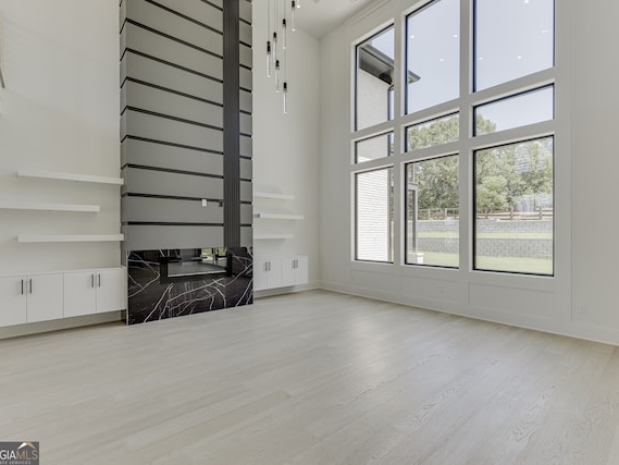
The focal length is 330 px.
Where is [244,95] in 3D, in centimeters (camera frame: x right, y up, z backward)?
(-123, 259, -623)

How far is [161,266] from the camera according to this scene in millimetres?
5234

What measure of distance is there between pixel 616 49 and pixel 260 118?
5533 mm

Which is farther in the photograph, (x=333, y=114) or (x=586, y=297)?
(x=333, y=114)

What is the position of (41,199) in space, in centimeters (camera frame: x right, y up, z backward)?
(-364, 44, -455)

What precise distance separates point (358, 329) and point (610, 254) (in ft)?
10.5

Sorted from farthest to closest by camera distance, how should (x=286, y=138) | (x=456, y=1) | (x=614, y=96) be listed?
(x=286, y=138), (x=456, y=1), (x=614, y=96)

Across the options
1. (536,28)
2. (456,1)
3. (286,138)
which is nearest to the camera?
(536,28)

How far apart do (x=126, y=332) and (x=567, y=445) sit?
477cm

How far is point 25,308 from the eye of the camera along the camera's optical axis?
4108mm

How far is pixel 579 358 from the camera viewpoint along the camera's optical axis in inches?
133

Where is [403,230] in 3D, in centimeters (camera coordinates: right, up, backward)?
(181, 4, -626)

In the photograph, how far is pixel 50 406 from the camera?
2.56m

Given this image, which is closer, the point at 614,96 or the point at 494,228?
the point at 614,96

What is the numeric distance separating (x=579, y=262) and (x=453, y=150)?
7.91ft

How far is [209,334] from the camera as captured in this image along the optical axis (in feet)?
14.3

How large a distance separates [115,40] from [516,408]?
684cm

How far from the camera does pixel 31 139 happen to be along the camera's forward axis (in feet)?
14.7

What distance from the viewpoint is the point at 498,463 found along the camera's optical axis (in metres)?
1.88

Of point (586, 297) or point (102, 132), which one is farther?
point (102, 132)

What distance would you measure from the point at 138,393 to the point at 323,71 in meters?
7.44

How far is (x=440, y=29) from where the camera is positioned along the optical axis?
5778mm

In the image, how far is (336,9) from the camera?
6.83 m
